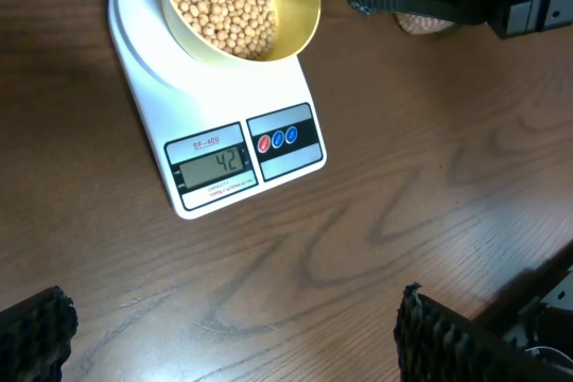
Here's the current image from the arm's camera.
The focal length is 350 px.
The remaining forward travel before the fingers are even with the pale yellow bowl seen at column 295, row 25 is 22.4 cm.
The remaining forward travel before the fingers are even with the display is 18.4 cm.
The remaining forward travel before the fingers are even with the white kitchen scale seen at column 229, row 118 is 20.9 cm.
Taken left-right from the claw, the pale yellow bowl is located 4.4 cm to the right.
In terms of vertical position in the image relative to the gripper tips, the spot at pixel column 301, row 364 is further down.
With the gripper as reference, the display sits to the left.
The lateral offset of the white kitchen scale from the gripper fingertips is 0.7 cm to the left.
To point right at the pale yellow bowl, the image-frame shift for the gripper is up.
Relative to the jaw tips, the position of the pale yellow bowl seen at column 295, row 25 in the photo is higher.
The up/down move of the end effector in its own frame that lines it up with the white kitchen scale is 0.1 cm up.
